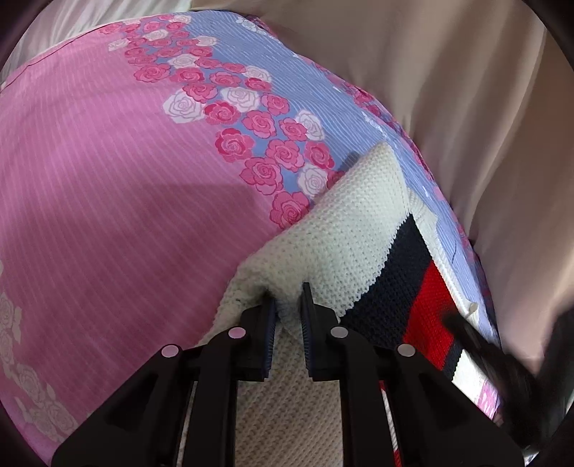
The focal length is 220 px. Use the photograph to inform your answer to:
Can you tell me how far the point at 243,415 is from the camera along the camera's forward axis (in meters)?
0.087

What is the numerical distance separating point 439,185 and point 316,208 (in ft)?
1.337

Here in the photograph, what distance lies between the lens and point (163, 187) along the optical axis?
0.376ft

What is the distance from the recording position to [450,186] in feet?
1.196

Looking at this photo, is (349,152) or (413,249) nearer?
(413,249)

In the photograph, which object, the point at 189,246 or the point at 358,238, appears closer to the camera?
the point at 189,246

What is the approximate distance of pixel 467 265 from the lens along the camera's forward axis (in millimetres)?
328

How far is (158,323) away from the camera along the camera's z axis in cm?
9.0

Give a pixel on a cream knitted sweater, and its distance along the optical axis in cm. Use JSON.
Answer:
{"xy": [344, 230], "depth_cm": 13.7}

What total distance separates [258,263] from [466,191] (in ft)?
1.492

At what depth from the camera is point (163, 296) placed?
96 millimetres

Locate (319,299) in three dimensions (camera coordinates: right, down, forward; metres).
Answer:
(0.019, 0.035, 0.117)

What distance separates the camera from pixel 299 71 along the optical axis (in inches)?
9.74

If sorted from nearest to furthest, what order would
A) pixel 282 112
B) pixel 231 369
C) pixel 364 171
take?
1. pixel 231 369
2. pixel 364 171
3. pixel 282 112

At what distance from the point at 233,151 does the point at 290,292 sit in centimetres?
10.5

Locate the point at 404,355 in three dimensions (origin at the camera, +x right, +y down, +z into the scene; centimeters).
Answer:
(4.3, 4.4, 6.4)

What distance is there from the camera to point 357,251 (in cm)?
13.8

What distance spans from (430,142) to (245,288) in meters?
0.447

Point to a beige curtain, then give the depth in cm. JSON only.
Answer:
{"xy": [448, 90], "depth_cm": 24.6}
